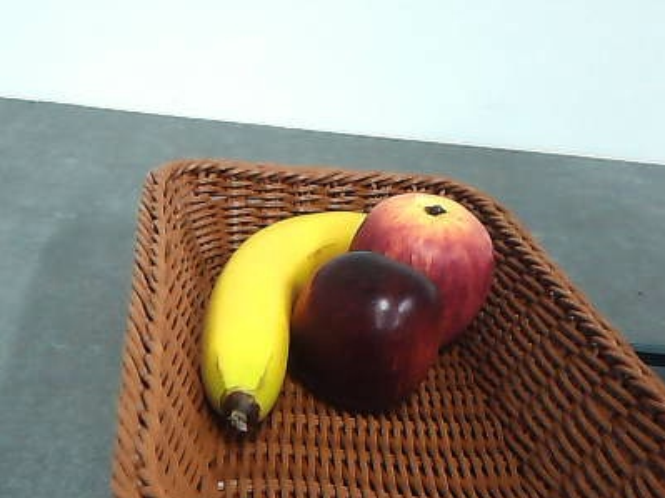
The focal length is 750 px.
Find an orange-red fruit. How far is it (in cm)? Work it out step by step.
Pixel: (429, 244)
Edges: (383, 200), (484, 304)
Apparent size = sqrt((484 - 383)^2 + (304 - 200)^2) = 145 px
Actual size: about 6.8 cm
Depth = focal length * actual size / apparent size = 750 * 6.8 / 145 = 35.2 cm
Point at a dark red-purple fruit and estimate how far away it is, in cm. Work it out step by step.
Pixel: (365, 325)
Edges: (323, 401), (405, 265)
Apparent size = sqrt((405 - 323)^2 + (401 - 265)^2) = 159 px
Actual size: about 6.6 cm
Depth = focal length * actual size / apparent size = 750 * 6.6 / 159 = 31.1 cm
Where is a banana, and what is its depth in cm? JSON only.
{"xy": [252, 308], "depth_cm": 31.6}
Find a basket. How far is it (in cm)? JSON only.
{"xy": [614, 462], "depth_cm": 27.1}
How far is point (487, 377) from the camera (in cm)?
35.1
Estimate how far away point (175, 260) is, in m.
0.345
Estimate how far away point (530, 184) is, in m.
0.650
